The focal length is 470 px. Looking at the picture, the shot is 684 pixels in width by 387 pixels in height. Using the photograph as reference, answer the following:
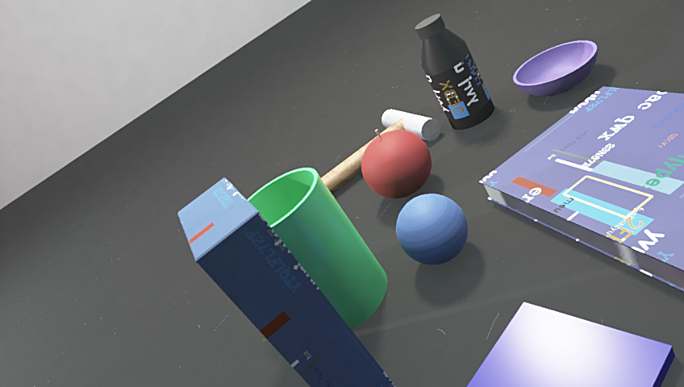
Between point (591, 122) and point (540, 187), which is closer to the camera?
point (540, 187)

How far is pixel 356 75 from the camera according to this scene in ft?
3.304

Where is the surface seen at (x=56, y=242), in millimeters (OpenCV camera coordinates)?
(-784, 134, 1299)

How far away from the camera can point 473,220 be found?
1.338 ft

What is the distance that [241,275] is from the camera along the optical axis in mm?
230

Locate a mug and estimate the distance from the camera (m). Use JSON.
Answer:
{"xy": [323, 243], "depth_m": 0.350}

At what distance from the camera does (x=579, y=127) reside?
0.396 m

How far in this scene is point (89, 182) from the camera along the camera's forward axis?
6.300ft

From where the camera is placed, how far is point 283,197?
41.2 centimetres

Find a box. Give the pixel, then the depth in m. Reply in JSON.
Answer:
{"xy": [275, 290], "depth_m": 0.239}

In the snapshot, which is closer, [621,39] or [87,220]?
[621,39]

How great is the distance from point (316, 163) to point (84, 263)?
586 millimetres

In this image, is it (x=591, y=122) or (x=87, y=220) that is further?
(x=87, y=220)

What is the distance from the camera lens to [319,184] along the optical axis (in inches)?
14.02

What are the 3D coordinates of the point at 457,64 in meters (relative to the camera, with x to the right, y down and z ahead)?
(0.125, -0.140, 0.510)

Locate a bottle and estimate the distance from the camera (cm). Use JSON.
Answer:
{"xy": [453, 75], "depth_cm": 51.4}

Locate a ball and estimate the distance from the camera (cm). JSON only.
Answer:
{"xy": [431, 229], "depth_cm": 35.2}

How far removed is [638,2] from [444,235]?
44.2cm

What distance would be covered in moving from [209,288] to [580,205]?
424mm

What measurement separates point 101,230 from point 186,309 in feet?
2.241

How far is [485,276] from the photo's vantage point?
0.348 m
